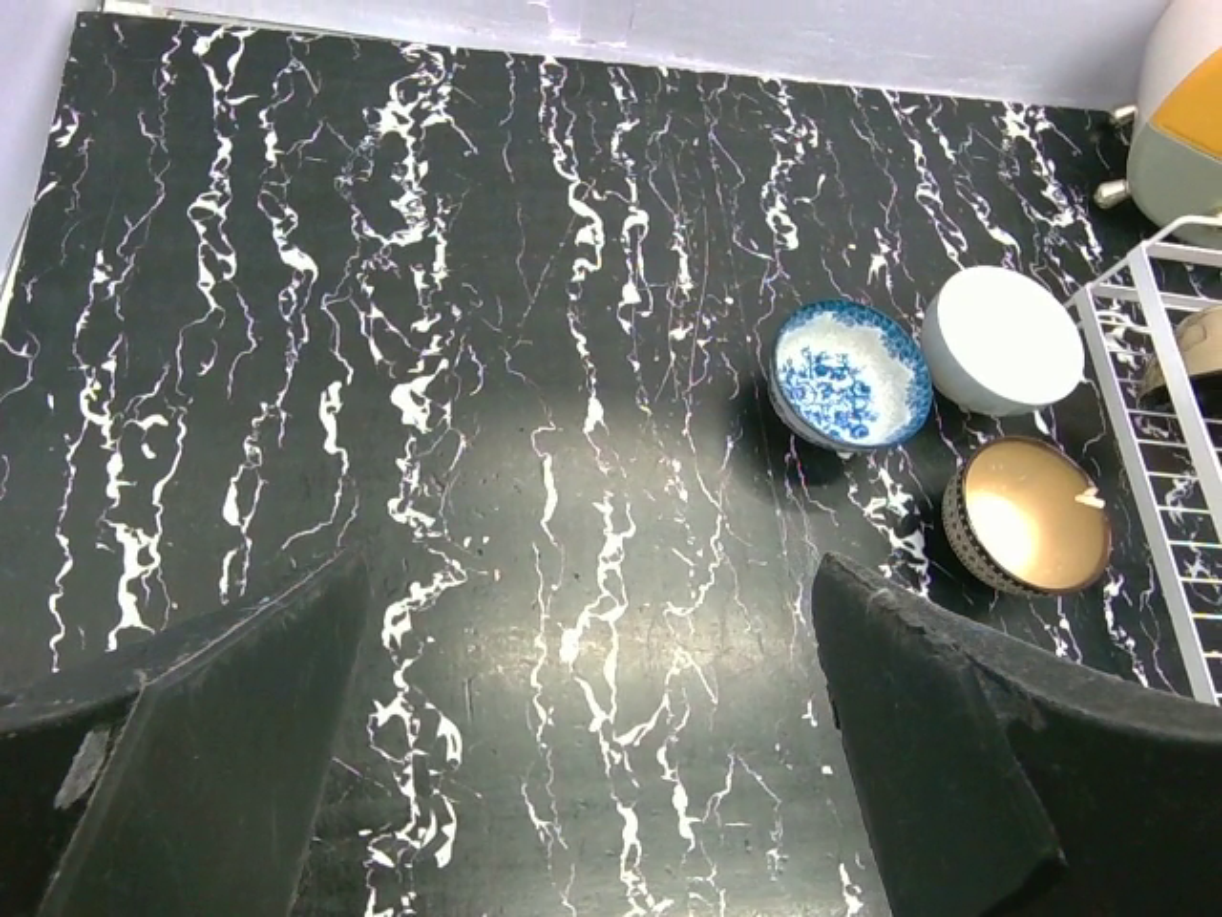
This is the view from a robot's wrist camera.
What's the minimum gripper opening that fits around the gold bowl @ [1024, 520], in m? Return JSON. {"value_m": 0.108}
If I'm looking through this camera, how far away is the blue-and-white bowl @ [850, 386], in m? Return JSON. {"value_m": 0.561}
